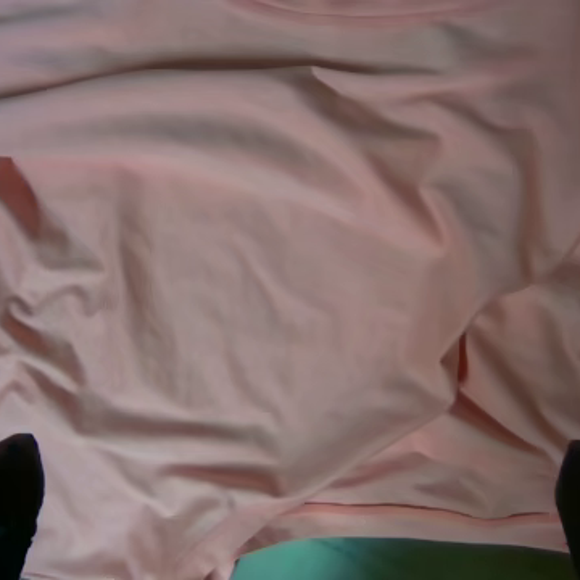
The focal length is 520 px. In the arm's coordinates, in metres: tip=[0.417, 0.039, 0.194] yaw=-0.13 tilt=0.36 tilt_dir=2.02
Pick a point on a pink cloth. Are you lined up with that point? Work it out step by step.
Pink cloth: at (227, 240)
Spot straight below the gripper: (374, 303)
Error right in the image ≈ -0.086 m
Error up in the image ≈ 0.034 m
Image right, in the arm's axes = (cos(yaw), sin(yaw)) = (cos(-0.13), sin(-0.13)) = (0.992, -0.130)
Image up, in the arm's axes = (-sin(yaw), cos(yaw)) = (0.130, 0.992)
Move = error right · image right + error up · image up = -0.086 · (0.992, -0.130) + 0.034 · (0.130, 0.992) = (-0.081, 0.045) m
New position = tip + move = (0.417, 0.039) + (-0.081, 0.045) = (0.336, 0.084) m
Distance to move = √((-0.081)² + 0.045²) = 0.093 m
Lined up (within 0.02 m)? 0.093 ≥ 0.02, so no
